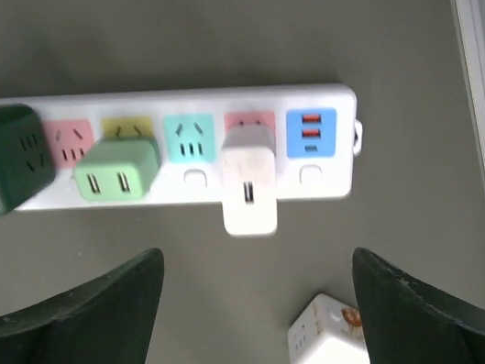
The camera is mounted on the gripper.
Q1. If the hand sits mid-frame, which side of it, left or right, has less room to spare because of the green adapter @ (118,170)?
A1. Left

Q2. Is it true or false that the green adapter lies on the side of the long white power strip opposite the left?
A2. False

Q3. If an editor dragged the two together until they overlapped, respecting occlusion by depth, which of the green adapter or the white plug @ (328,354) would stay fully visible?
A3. The green adapter

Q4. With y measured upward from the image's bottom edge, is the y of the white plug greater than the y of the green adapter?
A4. No

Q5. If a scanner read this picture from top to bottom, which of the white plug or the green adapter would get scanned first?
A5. The green adapter

